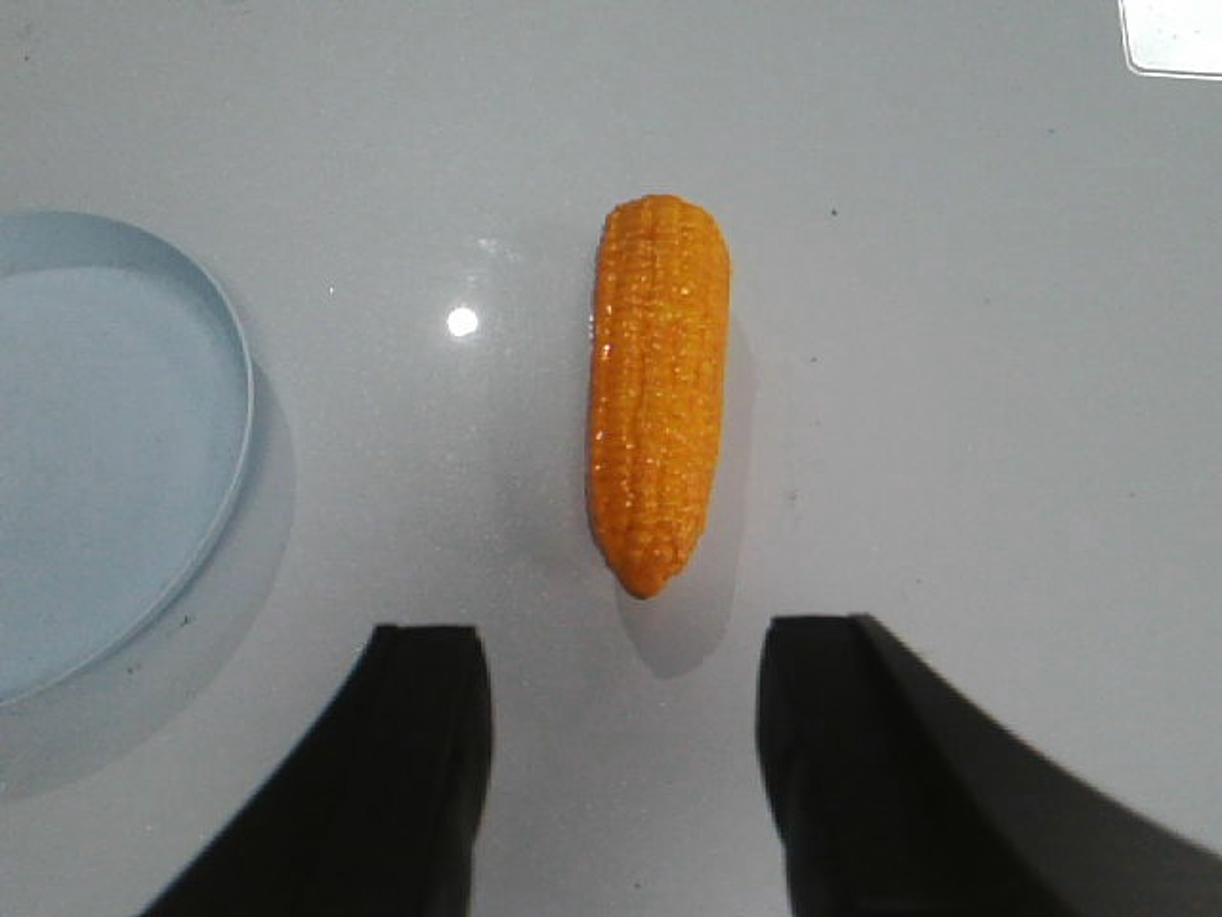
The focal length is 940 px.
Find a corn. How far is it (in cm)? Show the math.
Pixel: (659, 392)
Opposite edges: (650, 598), (665, 195)
Span in the image = √((665 - 650)² + (598 - 195)²) = 403 px
Real span ≈ 13.3 cm
Distance from the camera = focal length · real span / span in the image = 940 · 13.3 / 403 = 31.0 cm
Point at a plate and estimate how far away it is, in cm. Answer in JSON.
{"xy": [115, 449], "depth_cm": 32.9}
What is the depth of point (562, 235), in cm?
36.0
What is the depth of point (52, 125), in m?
0.39
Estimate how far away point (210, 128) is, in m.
0.39
